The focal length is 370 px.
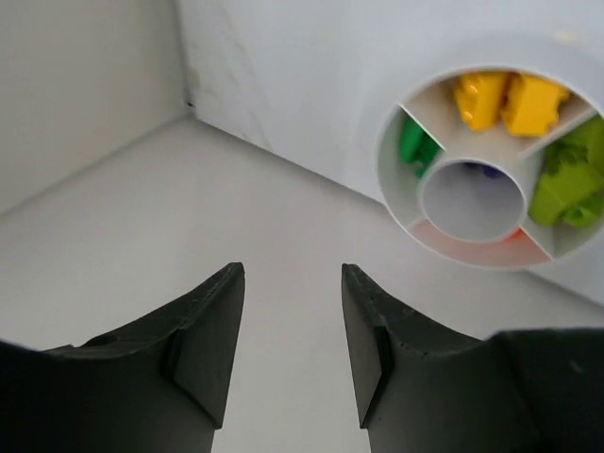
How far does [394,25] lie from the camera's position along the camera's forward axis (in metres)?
0.295

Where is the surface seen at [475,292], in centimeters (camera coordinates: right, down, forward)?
(16.7, 5.9, 36.0)

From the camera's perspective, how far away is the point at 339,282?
14.08 inches

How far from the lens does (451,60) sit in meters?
0.289

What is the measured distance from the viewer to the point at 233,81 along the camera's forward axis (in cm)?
42.5

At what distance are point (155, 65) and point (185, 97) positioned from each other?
59 mm

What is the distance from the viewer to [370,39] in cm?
31.2

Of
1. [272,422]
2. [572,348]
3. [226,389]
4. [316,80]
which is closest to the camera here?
[572,348]

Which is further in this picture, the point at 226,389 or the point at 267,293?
the point at 267,293

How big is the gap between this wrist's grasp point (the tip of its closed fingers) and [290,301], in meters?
0.197

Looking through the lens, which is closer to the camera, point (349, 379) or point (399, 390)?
point (399, 390)

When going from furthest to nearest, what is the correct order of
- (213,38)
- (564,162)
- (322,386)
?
(213,38)
(322,386)
(564,162)

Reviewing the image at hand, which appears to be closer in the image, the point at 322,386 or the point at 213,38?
the point at 322,386

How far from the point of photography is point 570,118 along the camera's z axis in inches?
7.58

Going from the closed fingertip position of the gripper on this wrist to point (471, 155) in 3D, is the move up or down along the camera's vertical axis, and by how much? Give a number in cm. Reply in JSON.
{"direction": "up", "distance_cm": 6.0}

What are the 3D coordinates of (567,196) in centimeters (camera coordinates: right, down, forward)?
(15.5, -2.1, 21.6)

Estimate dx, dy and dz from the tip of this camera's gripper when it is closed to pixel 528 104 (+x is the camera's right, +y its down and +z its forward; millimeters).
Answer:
(127, -85, 48)

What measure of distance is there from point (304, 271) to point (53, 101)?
0.980 feet

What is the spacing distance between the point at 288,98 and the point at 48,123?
0.798ft

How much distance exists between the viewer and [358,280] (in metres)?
0.120

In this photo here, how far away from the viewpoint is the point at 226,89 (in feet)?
1.437

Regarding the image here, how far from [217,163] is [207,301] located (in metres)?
0.381

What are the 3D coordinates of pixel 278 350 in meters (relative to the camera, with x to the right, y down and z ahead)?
(-0.022, 0.099, 0.307)

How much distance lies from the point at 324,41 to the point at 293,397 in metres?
0.307

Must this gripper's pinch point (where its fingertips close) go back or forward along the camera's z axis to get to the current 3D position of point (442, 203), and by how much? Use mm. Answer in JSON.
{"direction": "forward", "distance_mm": 105}

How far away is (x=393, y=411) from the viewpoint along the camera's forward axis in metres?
0.066

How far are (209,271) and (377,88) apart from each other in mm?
232
